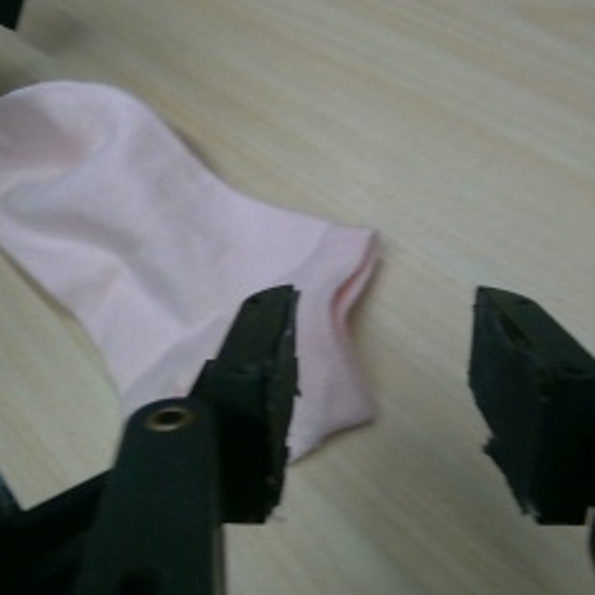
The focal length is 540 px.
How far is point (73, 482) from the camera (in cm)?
16.4
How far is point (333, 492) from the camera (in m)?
0.146
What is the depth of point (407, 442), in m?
0.147
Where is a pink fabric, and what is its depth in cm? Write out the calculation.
Pixel: (140, 241)
Edge pixels: (111, 375), (219, 183)
Apparent size = √((219 - 111)² + (375 - 183)²) = 220 px
Actual size ≈ 7.6 cm
Distance from the camera = focal length × actual size / apparent size = 540 × 7.6 / 220 = 18.7 cm
